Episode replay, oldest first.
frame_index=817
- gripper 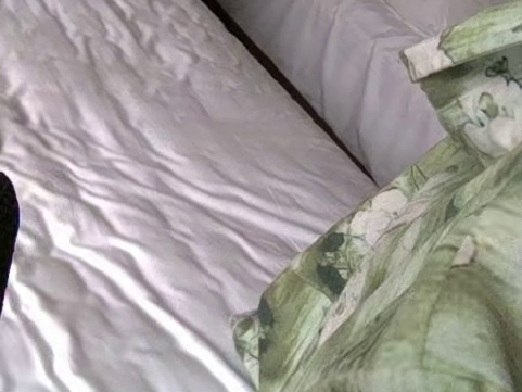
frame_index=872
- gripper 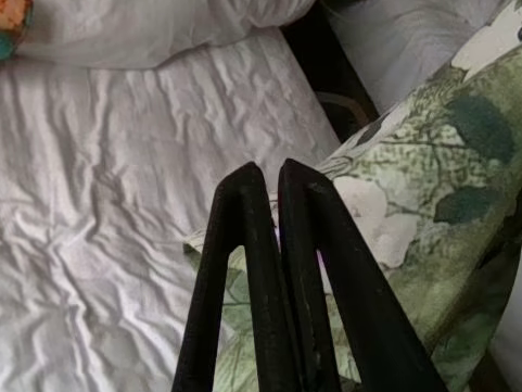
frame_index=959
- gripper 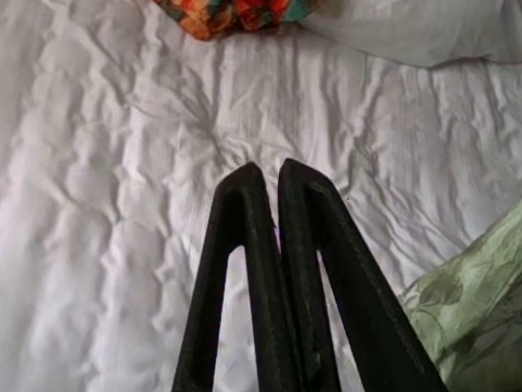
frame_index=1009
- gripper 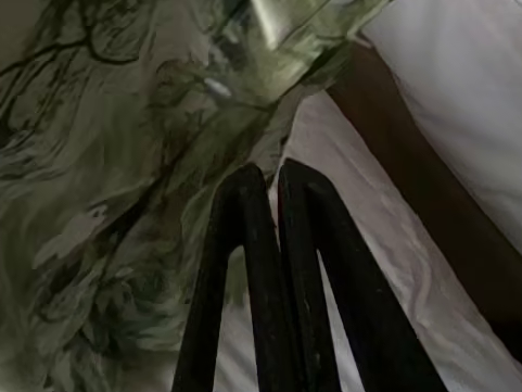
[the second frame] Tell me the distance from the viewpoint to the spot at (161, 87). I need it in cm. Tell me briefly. 119.3 cm.
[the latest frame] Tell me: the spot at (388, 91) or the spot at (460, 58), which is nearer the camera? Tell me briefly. The spot at (460, 58).
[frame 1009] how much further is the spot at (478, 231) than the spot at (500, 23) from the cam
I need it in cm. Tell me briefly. Something like 28.3 cm.
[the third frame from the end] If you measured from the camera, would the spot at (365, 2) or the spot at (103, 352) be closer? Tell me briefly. The spot at (103, 352) is nearer the lens.
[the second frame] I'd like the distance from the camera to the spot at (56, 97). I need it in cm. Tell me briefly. Maybe 106.2 cm.
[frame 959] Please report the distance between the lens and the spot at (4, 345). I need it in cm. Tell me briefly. I'd estimate 63.0 cm.
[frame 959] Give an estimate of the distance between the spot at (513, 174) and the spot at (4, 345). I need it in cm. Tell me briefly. Best guess: 82.6 cm.
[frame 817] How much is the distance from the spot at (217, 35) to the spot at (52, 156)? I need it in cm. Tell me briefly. About 48.9 cm.
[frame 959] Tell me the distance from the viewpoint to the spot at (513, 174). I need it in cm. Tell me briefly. Maybe 113.1 cm.
